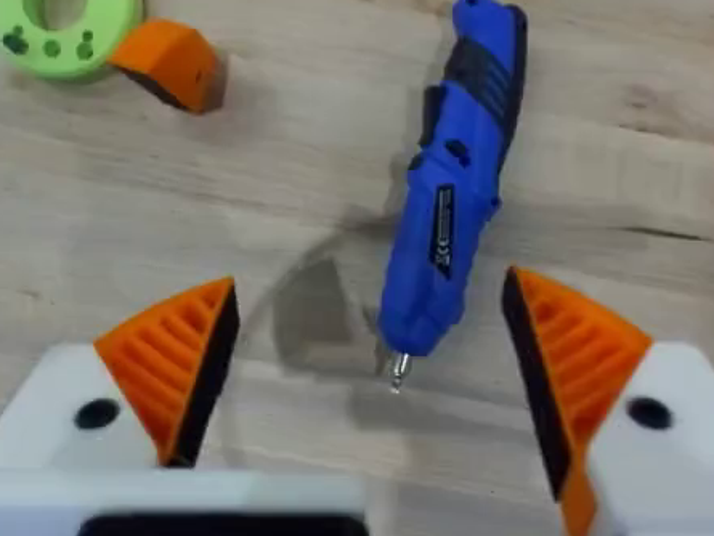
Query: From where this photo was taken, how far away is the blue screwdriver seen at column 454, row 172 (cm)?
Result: It's about 31.7 cm away.
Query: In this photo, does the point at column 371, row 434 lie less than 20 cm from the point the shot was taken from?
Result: no
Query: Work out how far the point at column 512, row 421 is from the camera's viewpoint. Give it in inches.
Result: It's roughly 14.4 in from the lens.
